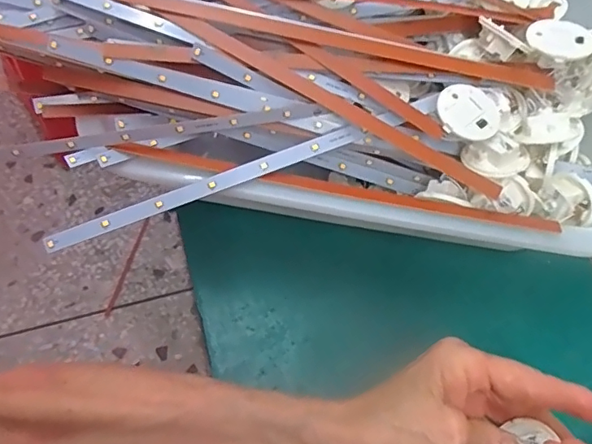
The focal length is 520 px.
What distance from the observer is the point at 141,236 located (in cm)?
123.3

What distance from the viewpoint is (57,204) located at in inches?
49.16

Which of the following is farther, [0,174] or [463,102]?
[0,174]

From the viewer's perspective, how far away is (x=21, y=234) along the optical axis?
1231mm

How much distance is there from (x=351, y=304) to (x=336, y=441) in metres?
0.13

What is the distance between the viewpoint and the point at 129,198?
1.28m

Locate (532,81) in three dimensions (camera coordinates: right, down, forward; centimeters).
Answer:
(14.6, -8.7, 32.4)

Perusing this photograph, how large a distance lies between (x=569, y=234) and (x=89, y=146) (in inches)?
11.36

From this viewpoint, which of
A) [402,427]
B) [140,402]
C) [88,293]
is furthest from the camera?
[88,293]

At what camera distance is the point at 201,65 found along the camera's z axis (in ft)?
1.02

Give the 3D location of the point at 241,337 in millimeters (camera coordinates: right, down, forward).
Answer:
(-38, 81, 365)

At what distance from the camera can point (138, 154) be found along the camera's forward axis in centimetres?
31.7

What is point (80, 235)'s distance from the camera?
0.30 metres

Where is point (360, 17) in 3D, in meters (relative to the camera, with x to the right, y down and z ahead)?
(0.043, -0.135, 0.342)

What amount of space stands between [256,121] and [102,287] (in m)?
0.97

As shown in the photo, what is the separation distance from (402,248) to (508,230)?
10.3cm

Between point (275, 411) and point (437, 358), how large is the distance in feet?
0.30

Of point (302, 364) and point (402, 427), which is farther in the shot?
point (302, 364)

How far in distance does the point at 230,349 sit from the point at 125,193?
39.90 inches

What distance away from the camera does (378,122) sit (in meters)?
0.32

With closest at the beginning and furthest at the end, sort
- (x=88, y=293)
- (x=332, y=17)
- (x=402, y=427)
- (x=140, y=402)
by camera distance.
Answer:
1. (x=402, y=427)
2. (x=140, y=402)
3. (x=332, y=17)
4. (x=88, y=293)

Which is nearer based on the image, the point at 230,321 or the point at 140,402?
the point at 140,402

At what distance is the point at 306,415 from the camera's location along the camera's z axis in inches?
11.04
